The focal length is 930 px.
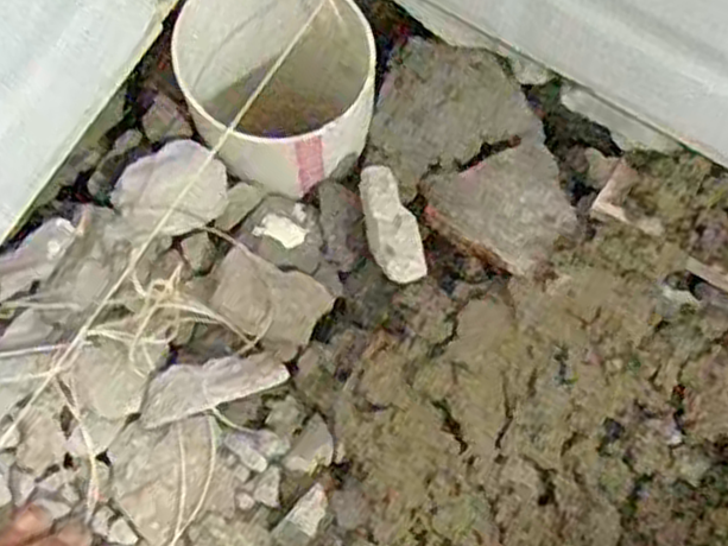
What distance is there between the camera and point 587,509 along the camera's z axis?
0.385m

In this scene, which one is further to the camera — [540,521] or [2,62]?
[540,521]

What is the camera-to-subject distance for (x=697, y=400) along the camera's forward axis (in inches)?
15.13

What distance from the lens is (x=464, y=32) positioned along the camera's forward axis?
438 millimetres

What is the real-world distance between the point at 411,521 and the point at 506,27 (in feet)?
0.717

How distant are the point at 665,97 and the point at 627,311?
93 millimetres

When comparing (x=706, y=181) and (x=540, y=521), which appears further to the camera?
(x=706, y=181)

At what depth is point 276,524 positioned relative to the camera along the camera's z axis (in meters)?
0.396

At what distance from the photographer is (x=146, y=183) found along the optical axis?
43.4 centimetres

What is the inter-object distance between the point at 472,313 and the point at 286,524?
12.0 cm

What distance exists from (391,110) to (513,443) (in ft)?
0.570

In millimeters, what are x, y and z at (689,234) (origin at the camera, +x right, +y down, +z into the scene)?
(142, -17, 409)

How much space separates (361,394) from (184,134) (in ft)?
0.521

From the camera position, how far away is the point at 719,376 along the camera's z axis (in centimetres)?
38.2

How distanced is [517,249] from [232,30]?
6.79 inches

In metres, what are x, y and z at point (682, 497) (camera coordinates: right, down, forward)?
(0.135, 0.095, 0.392)

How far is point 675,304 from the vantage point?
410 millimetres

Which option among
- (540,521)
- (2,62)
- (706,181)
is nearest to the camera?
(2,62)

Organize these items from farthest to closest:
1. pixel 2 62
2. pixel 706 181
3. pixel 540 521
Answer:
pixel 706 181
pixel 540 521
pixel 2 62

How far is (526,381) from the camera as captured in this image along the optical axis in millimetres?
397

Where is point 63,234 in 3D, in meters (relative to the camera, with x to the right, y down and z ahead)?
(-0.142, -0.018, 0.438)

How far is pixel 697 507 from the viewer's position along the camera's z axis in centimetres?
39.0

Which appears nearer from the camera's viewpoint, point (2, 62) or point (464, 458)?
point (2, 62)
